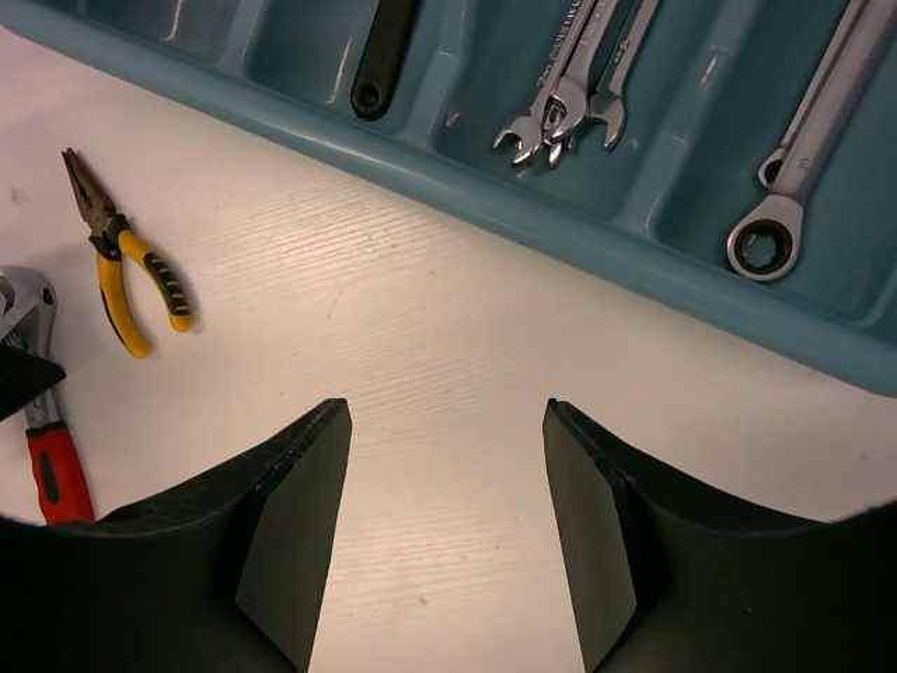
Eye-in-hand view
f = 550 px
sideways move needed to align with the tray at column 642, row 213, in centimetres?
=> right by 9 cm
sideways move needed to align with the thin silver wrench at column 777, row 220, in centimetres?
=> right by 17 cm
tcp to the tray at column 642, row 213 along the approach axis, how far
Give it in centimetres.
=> 13 cm
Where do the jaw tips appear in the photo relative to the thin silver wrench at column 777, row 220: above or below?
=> below
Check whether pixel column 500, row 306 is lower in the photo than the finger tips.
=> no
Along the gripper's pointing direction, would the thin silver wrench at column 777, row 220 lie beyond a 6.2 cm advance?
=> yes
